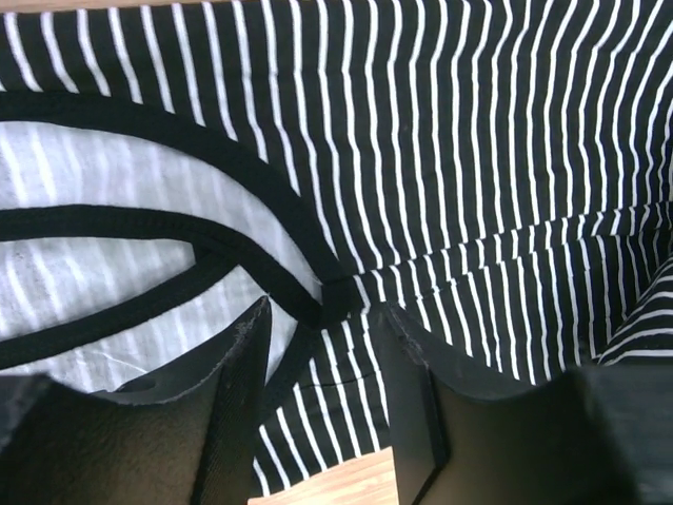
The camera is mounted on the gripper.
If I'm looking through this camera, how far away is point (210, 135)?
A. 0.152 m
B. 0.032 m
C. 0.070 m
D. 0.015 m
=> A
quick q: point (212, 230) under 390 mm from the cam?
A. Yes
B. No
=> A
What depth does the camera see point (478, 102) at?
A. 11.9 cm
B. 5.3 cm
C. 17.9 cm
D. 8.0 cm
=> C
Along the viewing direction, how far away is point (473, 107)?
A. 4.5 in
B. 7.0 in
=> B
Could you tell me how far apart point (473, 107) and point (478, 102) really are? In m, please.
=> 0.003 m
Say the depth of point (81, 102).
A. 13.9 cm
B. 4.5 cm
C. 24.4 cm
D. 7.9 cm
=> A
